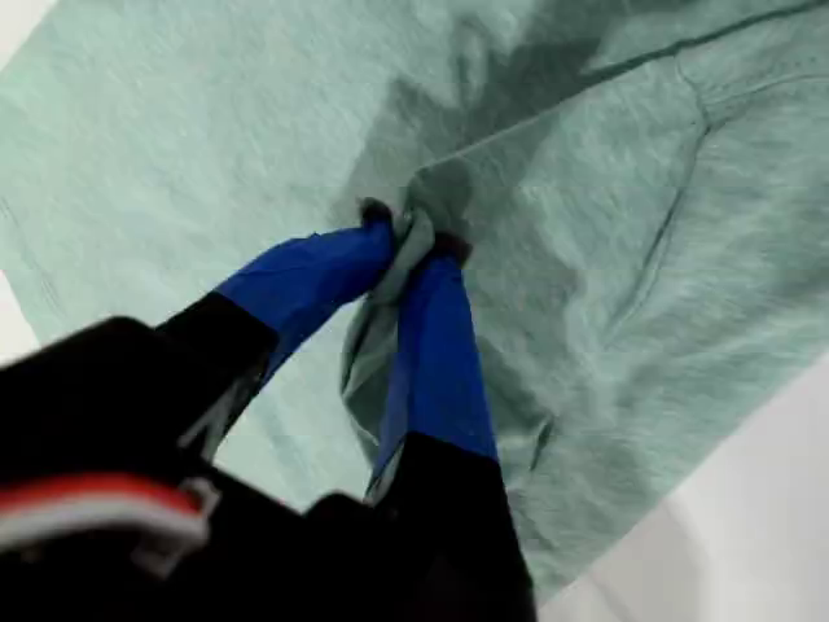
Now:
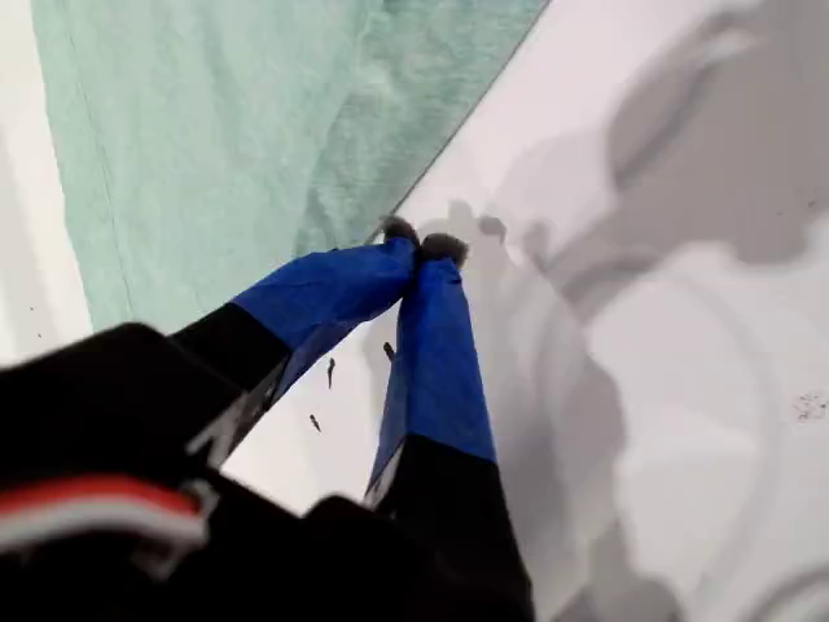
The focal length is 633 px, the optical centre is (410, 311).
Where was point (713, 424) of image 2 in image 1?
out of view
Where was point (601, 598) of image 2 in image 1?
out of view
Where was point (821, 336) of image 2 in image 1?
out of view
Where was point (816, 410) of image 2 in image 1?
out of view
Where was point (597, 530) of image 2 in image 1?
out of view
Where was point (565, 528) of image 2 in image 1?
out of view
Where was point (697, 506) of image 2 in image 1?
out of view
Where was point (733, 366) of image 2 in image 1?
out of view
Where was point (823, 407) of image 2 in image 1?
out of view
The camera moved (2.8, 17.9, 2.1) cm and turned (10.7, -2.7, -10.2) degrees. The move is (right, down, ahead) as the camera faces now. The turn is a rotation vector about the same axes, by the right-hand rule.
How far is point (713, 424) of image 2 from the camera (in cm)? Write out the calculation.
In image 1: out of view, so can't triangulate
Depth ≈ 18.4 cm
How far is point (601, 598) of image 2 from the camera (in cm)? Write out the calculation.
In image 1: out of view, so can't triangulate
Depth ≈ 20.2 cm
